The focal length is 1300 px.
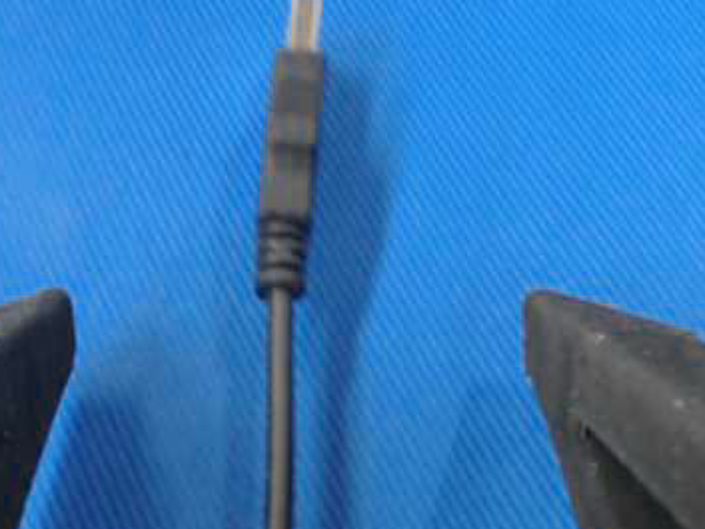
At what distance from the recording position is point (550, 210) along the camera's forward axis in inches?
7.15

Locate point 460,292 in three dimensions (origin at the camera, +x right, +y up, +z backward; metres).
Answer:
(0.014, -0.004, -0.175)

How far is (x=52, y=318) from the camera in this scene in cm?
15.2

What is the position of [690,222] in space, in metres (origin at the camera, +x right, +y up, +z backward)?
(0.047, 0.006, -0.181)

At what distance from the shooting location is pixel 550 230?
0.590 ft

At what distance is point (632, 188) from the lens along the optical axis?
0.184m

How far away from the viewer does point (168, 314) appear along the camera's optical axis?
0.172 m

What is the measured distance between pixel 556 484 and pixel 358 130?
0.192ft

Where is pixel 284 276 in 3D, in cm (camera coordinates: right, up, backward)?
(-0.8, -0.1, -15.6)

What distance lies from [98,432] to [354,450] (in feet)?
0.106

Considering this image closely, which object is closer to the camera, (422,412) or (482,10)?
(422,412)

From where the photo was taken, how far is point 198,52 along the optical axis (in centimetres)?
19.4

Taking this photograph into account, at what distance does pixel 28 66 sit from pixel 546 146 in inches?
3.04

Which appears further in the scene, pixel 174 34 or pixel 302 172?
pixel 174 34

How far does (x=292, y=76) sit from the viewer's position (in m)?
0.169

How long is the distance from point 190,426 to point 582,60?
3.18 inches

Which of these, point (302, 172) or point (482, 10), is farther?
point (482, 10)

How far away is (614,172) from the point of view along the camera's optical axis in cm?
18.5

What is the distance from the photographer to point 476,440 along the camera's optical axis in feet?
0.539
